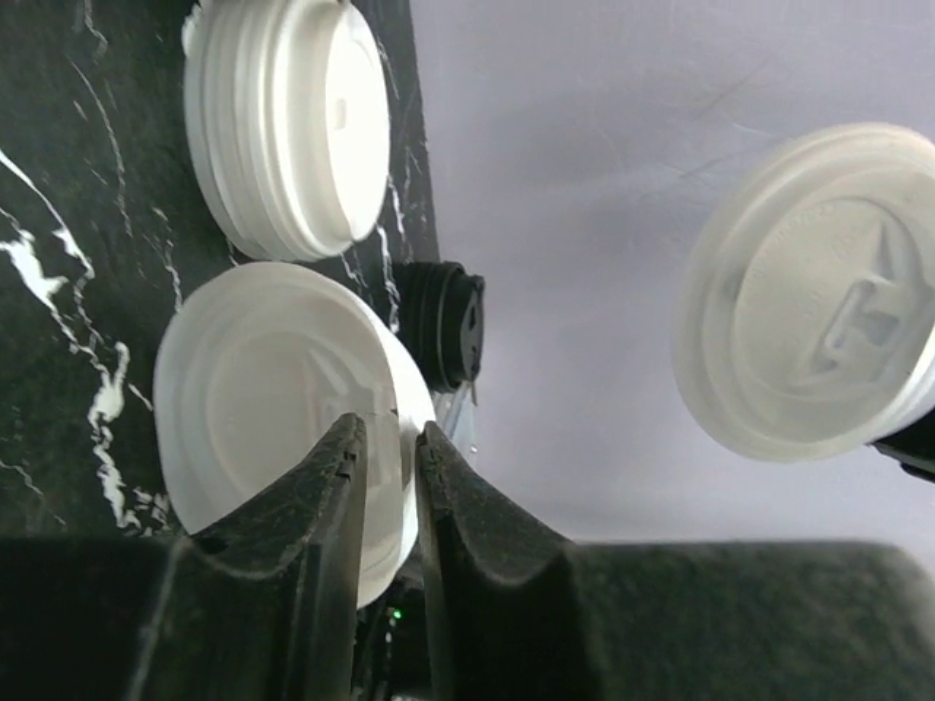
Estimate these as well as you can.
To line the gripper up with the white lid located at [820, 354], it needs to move 113mm right.
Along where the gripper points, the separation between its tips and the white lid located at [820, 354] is 24mm.
